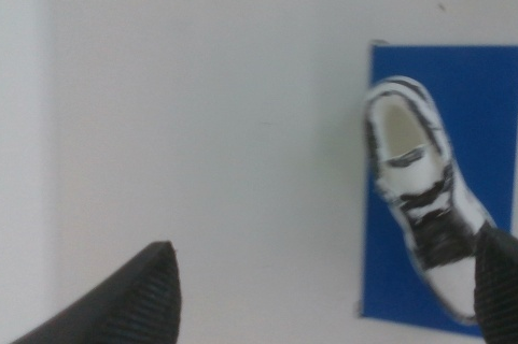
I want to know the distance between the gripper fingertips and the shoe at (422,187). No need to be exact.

Distance from the fingertips to the shoe at (422,187): 178mm.

